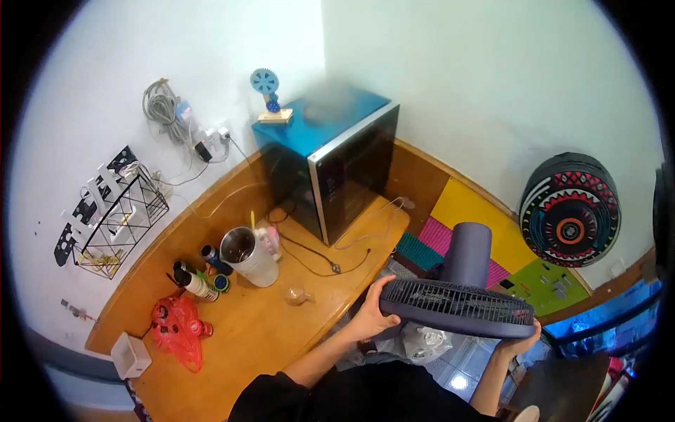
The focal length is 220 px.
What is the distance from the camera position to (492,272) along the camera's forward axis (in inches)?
31.88

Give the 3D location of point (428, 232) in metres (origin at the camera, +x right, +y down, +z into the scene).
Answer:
(0.440, 0.076, 1.031)

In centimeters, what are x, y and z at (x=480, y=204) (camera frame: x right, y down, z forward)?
(56.7, -5.2, 74.9)

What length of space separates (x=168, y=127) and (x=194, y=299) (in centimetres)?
70.2

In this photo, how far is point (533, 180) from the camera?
1.463 feet

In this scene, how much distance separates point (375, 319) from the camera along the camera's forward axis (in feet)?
1.178

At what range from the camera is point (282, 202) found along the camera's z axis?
1000mm

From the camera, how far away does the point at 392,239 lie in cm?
91.3

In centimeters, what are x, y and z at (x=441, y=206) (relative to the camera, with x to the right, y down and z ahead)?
(42.6, -4.6, 85.0)

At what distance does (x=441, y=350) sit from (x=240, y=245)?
1.167m

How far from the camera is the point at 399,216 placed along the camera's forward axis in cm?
96.8

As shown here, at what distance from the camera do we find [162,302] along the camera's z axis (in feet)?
2.198

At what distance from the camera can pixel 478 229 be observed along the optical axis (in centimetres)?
44.2

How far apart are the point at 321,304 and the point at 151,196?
0.729 meters

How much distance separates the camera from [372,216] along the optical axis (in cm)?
96.4
